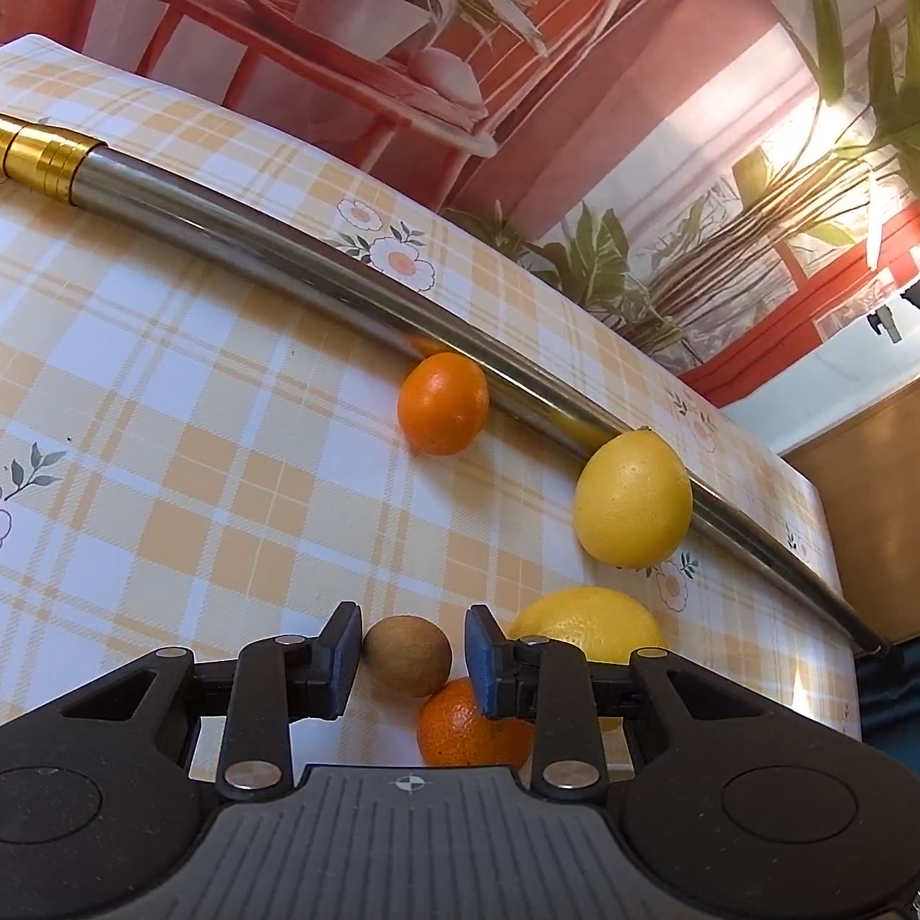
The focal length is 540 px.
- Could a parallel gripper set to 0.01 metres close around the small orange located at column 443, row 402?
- No.
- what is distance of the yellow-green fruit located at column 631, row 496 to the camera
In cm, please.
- It's 21.1 centimetres away.
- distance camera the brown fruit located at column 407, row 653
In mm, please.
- Close to 154 millimetres.
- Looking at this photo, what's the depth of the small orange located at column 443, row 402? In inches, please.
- The small orange located at column 443, row 402 sits about 7.7 inches away.
